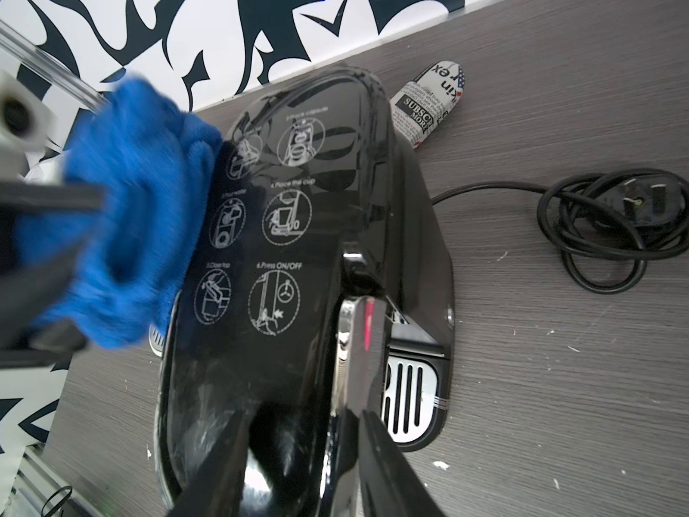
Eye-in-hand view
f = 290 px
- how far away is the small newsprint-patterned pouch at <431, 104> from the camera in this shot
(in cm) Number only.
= 32.5
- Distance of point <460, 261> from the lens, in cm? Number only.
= 30.8
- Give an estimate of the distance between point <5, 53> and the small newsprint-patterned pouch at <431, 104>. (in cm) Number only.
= 84.0
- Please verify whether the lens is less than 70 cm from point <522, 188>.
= Yes
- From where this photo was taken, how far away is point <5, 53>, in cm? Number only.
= 51.5
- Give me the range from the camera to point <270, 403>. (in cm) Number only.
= 8.7
